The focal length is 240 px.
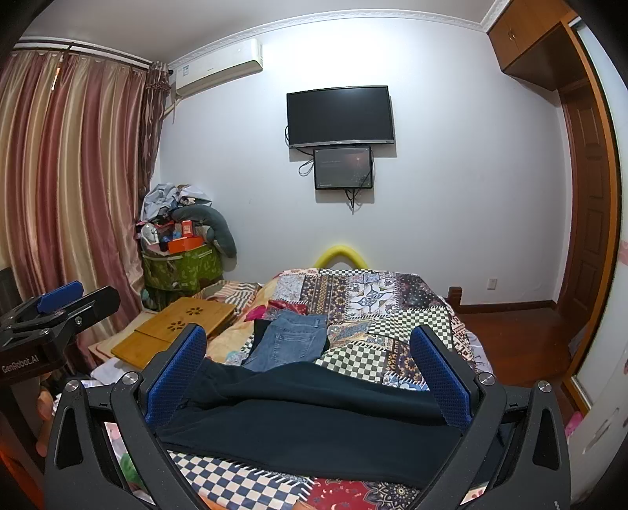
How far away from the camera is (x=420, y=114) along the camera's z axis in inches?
52.89

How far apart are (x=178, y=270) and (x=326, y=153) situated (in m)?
1.337

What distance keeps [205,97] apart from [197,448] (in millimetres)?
2337

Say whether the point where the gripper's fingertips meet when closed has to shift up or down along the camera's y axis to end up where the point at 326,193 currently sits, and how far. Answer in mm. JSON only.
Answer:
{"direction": "up", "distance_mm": 512}

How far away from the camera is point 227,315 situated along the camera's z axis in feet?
3.173

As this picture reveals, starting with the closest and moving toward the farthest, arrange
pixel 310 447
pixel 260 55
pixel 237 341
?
pixel 310 447 → pixel 237 341 → pixel 260 55

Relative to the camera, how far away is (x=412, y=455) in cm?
26.9

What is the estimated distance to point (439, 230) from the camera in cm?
155.3

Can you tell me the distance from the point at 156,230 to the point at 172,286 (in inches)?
20.63

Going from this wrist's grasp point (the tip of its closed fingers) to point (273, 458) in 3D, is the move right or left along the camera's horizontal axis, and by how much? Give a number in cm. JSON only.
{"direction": "left", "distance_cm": 4.8}

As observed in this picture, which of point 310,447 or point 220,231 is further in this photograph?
point 220,231

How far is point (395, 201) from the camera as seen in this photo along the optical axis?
62.05 inches

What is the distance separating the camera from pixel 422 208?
1541 mm

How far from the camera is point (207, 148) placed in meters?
1.788

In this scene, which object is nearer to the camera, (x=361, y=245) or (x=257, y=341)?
(x=257, y=341)

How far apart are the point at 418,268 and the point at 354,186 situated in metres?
0.758

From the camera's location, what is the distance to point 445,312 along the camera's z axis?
2.292 feet

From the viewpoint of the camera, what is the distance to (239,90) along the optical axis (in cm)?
158.2

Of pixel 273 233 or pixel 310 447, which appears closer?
pixel 310 447

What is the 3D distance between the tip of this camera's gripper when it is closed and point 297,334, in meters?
0.632

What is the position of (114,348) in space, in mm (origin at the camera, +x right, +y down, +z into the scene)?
(-734, 336, 662)

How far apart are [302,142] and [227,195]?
0.752 metres

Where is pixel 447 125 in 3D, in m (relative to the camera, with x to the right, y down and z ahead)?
(0.994, -0.956, 1.314)

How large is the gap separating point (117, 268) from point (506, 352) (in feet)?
9.199

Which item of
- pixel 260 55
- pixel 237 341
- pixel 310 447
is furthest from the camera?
pixel 260 55

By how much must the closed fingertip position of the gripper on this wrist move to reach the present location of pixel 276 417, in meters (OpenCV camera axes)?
(-0.054, 0.232, 0.221)

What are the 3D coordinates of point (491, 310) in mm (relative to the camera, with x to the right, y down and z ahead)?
(1561, 424, 1580)
